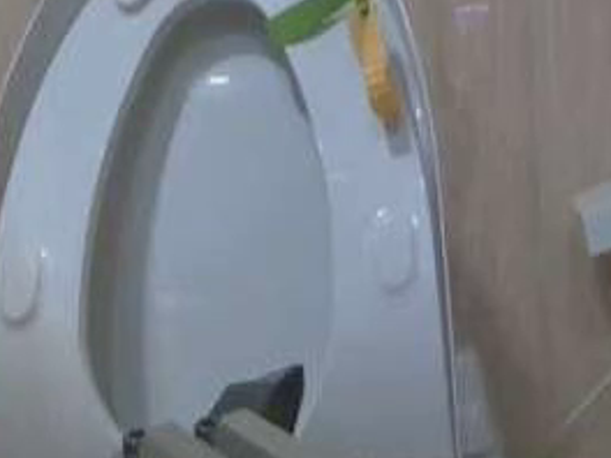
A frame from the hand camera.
Input: Please tell me the depth of pixel (283, 276) as seen from the camera. (Unit: m) Answer in a sentence.
Output: The z-distance from the camera to pixel (283, 276) is 0.671 metres.
Input: Is pixel (406, 327) less than 0.3 metres from the camera? Write 1 for yes and 0 for no.
Output: 0
Input: Need the closer of pixel (82, 237) and pixel (542, 121) to the camera. Answer in a sentence.
Output: Of pixel (82, 237) and pixel (542, 121), nearest the camera position is pixel (82, 237).
Input: which one is more distant pixel (521, 213) or pixel (45, 433)
Answer in a sentence.
Output: Comparing how far pixel (521, 213) and pixel (45, 433) are from the camera, the farther is pixel (521, 213).
Input: How far away does pixel (308, 112) sit from the point where this was shot, in m? Answer in a sentence.
Output: The distance between the camera and pixel (308, 112) comes out to 0.618 metres.
